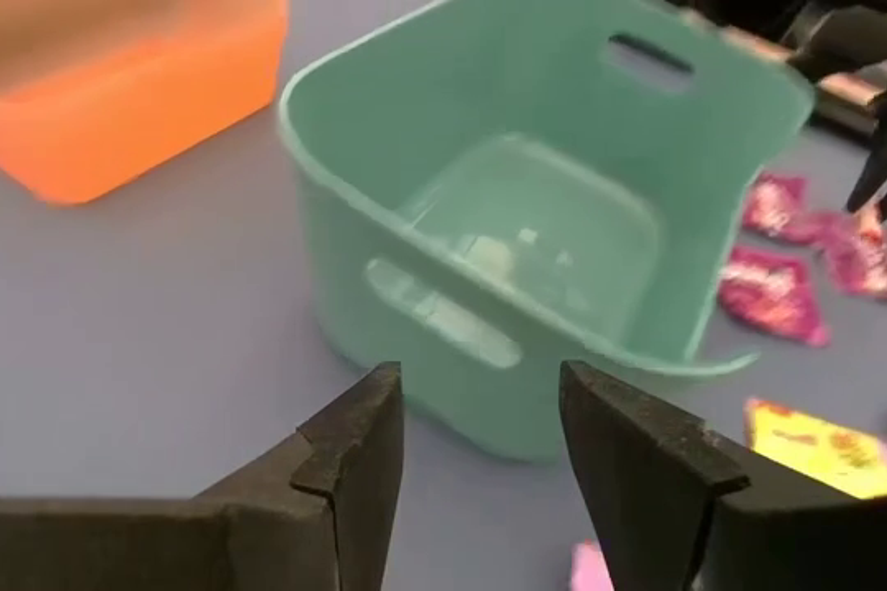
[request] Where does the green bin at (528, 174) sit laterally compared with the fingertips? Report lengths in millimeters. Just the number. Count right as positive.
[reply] 58
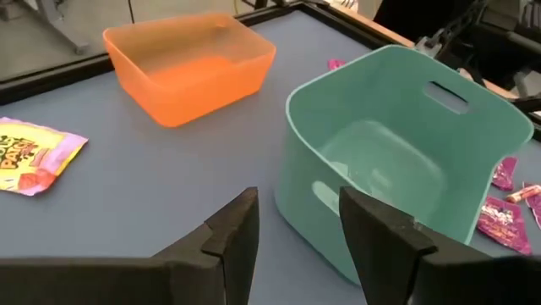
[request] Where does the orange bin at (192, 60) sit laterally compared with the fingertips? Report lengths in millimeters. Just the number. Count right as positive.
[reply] -134
